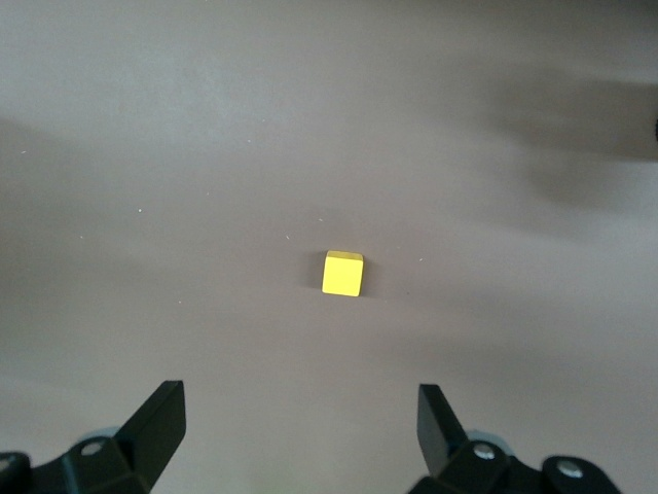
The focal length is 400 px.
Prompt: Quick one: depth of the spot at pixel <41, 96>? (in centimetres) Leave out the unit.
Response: 55.3

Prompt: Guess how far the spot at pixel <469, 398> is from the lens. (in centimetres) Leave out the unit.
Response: 60.1

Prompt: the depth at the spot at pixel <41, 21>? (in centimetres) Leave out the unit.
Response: 53.5

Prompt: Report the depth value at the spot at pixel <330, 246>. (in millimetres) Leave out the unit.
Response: 570

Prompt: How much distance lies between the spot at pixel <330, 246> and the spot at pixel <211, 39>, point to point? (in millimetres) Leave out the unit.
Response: 321

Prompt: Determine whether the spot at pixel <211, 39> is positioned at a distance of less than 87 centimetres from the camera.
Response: yes

